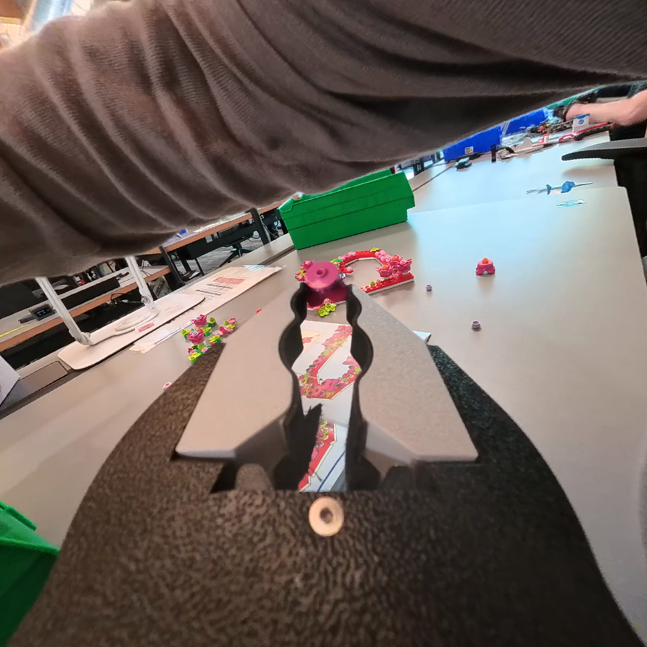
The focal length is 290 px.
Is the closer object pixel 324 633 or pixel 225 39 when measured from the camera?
pixel 324 633

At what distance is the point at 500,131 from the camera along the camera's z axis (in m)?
1.50

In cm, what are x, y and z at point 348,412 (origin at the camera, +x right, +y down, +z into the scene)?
(1.8, 6.5, 21.2)

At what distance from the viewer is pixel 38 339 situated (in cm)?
141.3

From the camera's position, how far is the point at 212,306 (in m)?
0.50

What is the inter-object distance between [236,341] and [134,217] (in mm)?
136

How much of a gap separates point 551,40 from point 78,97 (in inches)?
7.46

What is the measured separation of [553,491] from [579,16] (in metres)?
0.11

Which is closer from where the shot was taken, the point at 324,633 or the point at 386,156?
the point at 324,633

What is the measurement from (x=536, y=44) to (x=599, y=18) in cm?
1.3

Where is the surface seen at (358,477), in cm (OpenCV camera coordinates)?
(2.0, 8.9, 17.0)

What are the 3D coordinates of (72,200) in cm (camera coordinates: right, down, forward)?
(-13.8, -6.8, 15.7)

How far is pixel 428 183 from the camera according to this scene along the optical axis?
48.97 inches

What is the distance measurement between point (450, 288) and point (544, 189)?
59.4cm

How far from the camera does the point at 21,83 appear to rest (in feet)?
0.44

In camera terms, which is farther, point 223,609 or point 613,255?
point 613,255

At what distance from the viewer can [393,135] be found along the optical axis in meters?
0.13

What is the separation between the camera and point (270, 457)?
71 mm

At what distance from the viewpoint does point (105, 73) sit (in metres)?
0.13

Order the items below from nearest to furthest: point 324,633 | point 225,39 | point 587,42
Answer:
point 324,633 < point 587,42 < point 225,39

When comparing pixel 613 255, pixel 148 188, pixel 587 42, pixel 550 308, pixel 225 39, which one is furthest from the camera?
pixel 613 255

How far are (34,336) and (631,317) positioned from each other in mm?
2007

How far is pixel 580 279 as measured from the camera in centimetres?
28.1
